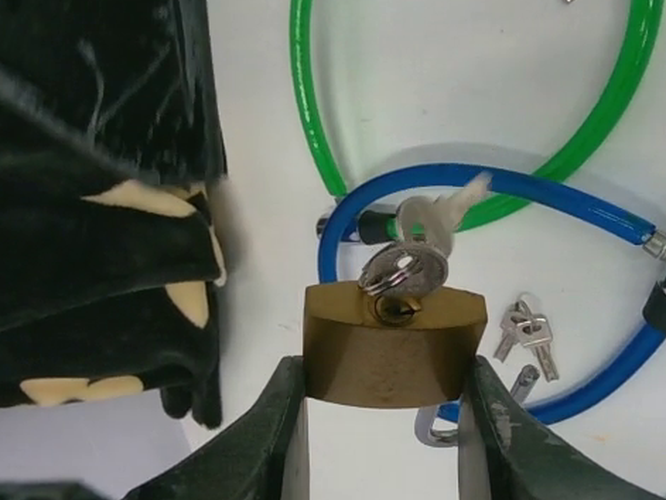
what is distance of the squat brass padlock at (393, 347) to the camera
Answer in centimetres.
12.3

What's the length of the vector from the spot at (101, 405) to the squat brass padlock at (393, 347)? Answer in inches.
24.3

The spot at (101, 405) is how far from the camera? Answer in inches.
26.2

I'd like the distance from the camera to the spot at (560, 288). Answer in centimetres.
31.4

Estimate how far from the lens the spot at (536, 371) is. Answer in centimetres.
34.2

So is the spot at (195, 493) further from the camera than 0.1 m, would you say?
no

